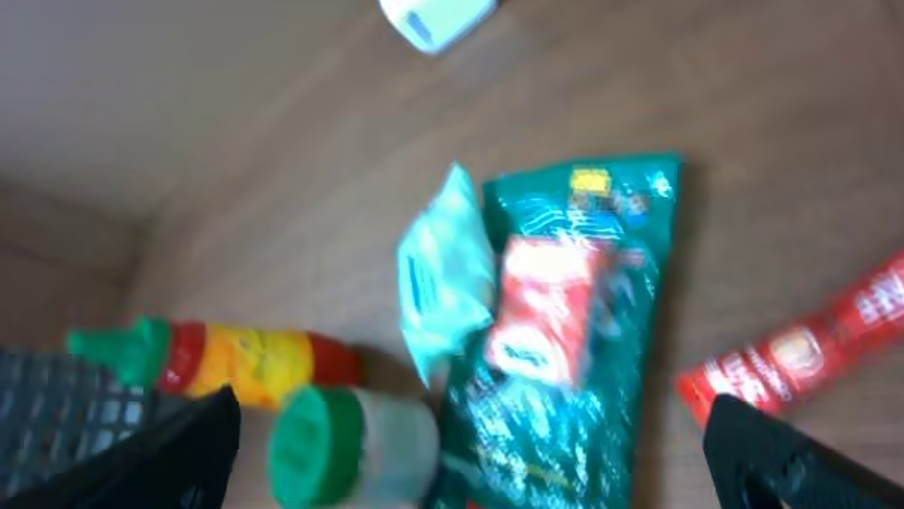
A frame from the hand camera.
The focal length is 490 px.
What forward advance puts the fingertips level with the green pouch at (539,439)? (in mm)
Around 107 mm to go.

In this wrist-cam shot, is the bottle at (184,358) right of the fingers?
no

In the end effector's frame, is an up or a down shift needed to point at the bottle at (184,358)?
To aim directly at the bottle at (184,358), the end effector must shift, in its own frame, down.

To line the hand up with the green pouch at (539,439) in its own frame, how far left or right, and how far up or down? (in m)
It's 0.03 m to the right and 0.12 m down.

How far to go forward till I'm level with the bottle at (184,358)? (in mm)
It's 156 mm.

